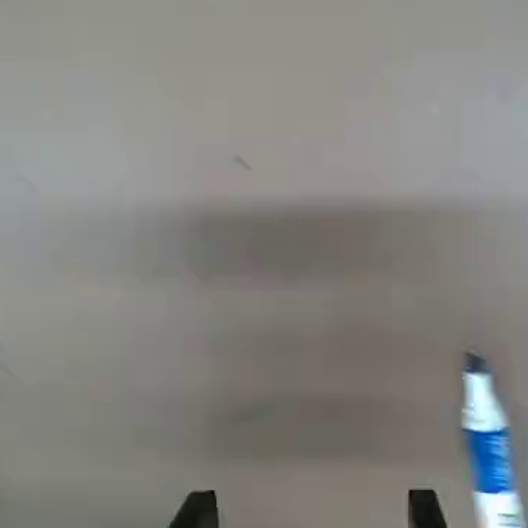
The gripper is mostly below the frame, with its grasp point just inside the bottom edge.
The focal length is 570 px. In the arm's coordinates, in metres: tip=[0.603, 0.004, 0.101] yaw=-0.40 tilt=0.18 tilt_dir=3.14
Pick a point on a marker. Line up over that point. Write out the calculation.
Marker: pixel (492, 462)
Where the gripper would land: (365, 394)
Offset right in the picture ~ 0.055 m
Offset up in the picture ~ -0.027 m
Picture right, in the arm's axes = (cos(yaw), sin(yaw)) = (cos(-0.40), sin(-0.40)) = (0.921, -0.389)
Picture up, in the arm's axes = (-sin(yaw), cos(yaw)) = (0.389, 0.921)
Move = offset right * picture right + offset up * picture up = 0.055 * (0.921, -0.389) + (-0.027) * (0.389, 0.921) = (0.040, -0.046) m
Target = tip + move = (0.603, 0.004) + (0.040, -0.046) = (0.643, -0.042) m
Distance to move = sqrt(0.040**2 + (-0.046)**2) = 0.061 m
Lined up to begin with (within 0.02 m)? 0.061 >= 0.02, so no
